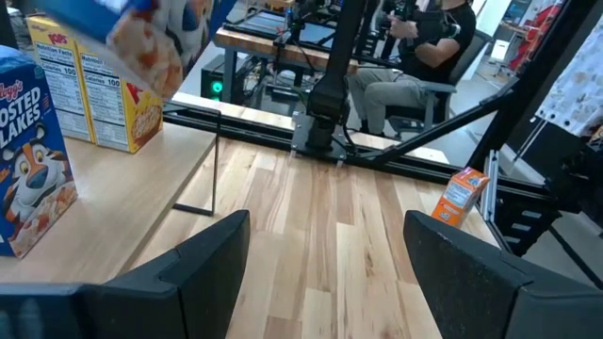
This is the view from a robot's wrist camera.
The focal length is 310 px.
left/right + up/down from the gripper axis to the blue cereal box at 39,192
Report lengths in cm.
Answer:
20.1 centimetres left / 3.3 centimetres down
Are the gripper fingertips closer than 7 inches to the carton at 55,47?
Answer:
No
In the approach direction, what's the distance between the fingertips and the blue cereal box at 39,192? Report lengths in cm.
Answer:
10.2 centimetres
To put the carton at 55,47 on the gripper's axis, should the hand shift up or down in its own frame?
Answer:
Up
